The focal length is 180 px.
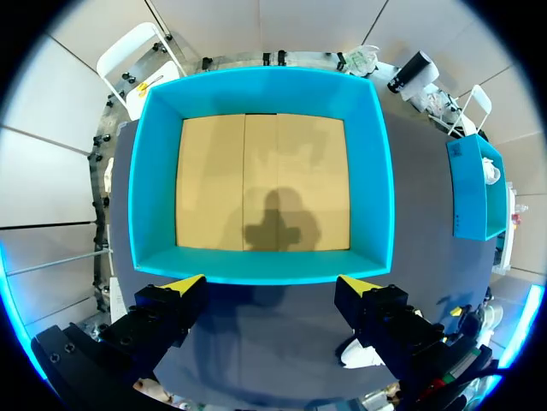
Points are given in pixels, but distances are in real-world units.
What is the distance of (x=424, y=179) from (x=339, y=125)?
0.276m

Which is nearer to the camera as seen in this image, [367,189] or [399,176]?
[367,189]

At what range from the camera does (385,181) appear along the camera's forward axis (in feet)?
0.707

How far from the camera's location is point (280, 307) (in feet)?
1.125

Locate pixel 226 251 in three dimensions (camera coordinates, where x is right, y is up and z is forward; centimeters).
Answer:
(-8.7, -7.9, 32.9)

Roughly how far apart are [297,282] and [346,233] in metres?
0.184

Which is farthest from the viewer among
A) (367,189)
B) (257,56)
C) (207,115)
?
(257,56)

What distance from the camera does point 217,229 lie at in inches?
13.33

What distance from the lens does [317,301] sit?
34.4 centimetres

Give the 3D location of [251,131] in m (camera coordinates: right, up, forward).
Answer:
(-0.041, 0.157, 0.339)

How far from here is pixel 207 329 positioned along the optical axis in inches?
13.43

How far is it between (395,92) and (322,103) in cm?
164.2

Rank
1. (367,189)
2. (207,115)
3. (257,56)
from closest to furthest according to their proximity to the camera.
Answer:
(367,189)
(207,115)
(257,56)

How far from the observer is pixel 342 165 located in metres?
0.339

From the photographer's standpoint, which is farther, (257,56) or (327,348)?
(257,56)

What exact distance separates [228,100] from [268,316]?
44.2 centimetres

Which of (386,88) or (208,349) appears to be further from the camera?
(386,88)

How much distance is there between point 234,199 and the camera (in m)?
0.339

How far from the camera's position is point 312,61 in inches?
45.69

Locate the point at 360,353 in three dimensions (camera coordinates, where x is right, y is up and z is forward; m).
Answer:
(0.207, -0.337, 0.286)

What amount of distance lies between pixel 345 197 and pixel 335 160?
77mm

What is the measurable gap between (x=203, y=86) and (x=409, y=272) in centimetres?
60.5

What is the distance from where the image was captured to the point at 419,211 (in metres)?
0.347
